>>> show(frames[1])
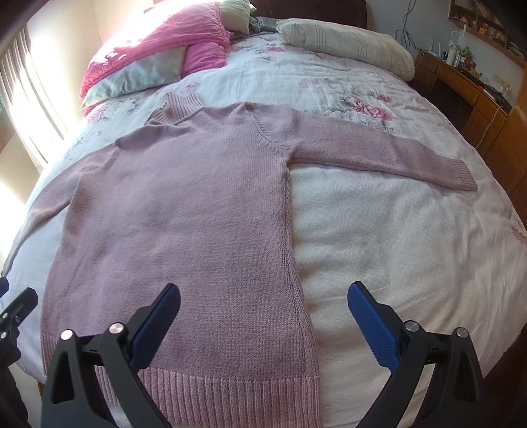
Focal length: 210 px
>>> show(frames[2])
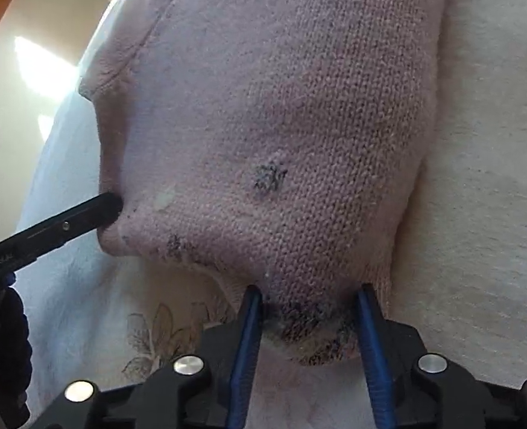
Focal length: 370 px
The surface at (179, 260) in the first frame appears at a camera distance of 235 mm.
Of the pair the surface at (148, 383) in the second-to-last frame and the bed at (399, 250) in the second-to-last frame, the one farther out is the bed at (399, 250) in the second-to-last frame.
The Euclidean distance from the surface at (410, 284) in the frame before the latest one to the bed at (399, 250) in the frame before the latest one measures 48 mm.
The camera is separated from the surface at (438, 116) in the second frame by 153 mm.
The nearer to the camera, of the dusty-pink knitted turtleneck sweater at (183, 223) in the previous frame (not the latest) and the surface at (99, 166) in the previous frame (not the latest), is the dusty-pink knitted turtleneck sweater at (183, 223) in the previous frame (not the latest).
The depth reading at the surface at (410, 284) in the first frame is 198 mm.
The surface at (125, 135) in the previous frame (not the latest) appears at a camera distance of 403 mm.
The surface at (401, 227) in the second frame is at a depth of 156 mm.
